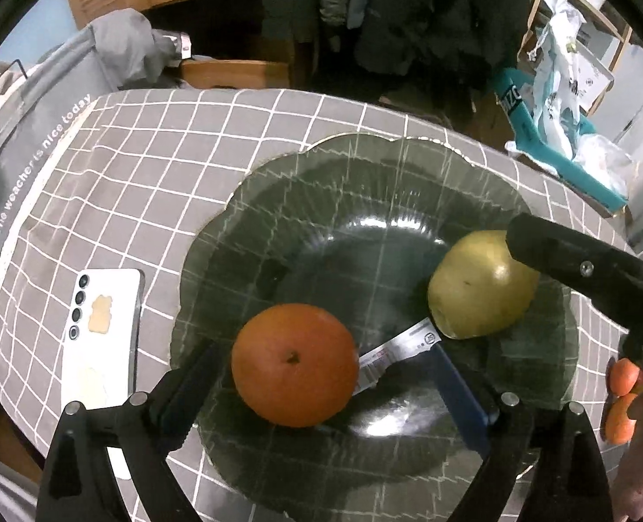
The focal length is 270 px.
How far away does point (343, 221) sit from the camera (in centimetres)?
19.3

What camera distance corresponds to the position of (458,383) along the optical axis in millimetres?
76

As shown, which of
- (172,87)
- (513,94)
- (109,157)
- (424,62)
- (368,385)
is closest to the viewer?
(368,385)

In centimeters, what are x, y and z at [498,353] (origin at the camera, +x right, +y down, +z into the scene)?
(12.6, 6.5, 15.3)

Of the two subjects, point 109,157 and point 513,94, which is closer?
point 109,157

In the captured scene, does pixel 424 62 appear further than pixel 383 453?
Yes

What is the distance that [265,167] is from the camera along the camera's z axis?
15.9 centimetres

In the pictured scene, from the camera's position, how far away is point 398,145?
174 millimetres

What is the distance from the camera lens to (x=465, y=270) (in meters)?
0.13

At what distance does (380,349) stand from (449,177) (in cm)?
12.8

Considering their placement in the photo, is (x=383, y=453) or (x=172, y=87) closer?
(x=383, y=453)

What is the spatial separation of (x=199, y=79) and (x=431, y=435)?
0.85 metres

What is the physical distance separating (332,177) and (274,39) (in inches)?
14.73

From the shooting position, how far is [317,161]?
7.64 inches

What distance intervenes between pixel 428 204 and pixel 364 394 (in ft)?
0.46

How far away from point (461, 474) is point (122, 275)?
0.943 ft

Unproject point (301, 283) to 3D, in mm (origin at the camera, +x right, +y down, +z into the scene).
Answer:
(-13, 15, 177)

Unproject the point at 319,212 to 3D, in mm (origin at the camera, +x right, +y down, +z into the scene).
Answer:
(-2, -35, 194)

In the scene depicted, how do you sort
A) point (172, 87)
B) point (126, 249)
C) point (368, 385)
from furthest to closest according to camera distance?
point (172, 87)
point (126, 249)
point (368, 385)

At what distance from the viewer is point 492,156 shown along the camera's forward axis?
0.21 meters

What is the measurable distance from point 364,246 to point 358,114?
12.5cm

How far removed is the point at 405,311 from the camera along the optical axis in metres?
0.17

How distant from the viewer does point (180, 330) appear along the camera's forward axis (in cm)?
12.5
